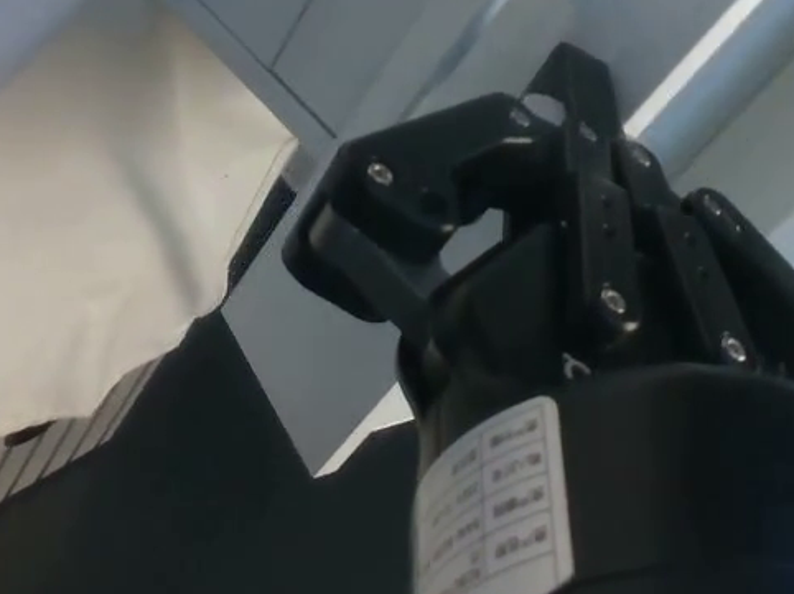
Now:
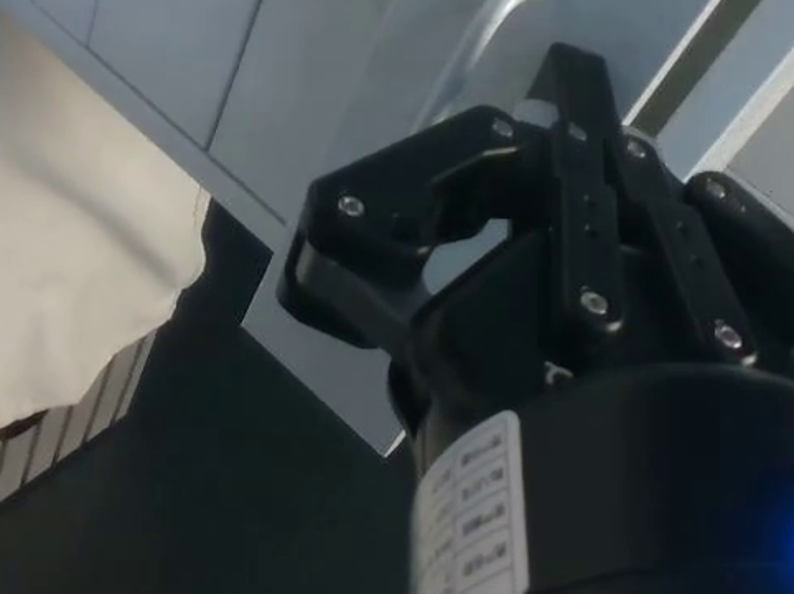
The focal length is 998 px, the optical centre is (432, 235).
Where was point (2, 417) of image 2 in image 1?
[21, 420]
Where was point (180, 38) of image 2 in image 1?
[369, 71]
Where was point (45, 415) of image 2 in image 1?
[50, 426]
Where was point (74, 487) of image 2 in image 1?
[53, 506]
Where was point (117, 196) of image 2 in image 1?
[184, 216]
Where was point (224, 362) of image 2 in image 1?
[212, 398]
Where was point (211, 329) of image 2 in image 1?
[206, 363]
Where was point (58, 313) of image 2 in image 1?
[98, 323]
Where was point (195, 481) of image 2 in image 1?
[171, 512]
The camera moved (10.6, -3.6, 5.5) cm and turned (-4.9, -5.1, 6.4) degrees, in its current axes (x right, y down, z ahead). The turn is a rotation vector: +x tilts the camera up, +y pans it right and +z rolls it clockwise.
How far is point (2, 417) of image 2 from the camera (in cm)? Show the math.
In image 1: (21, 420)
Lens distortion: small
With the camera's turn undone = (21, 420) rotated by (4.9, 5.1, -6.4) degrees = (143, 366)
Shift in x = 143 − 2 = 141 px
Pixels from centre = 143 − 432 = -289 px
Depth = (focal length × move right − pixels from centre × move ahead) / shift = (998 × 10.6 − (-289) × 5.5) / 141 = (10578.8 − (-1589.5)) / 141 = 12168.3 / 141 = 86.3 cm
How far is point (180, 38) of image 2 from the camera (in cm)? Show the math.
In image 1: (369, 71)
Lens distortion: small
With the camera's turn undone = (369, 71) rotated by (4.9, 5.1, -6.4) degrees = (434, -14)
Shift in x = 434 − 180 = 254 px
Pixels from centre = 434 − 432 = 2 px
Depth = (focal length × move right − pixels from centre × move ahead) / shift = (998 × 10.6 − 2 × 5.5) / 254 = (10578.8 − 11) / 254 = 10567.8 / 254 = 41.6 cm
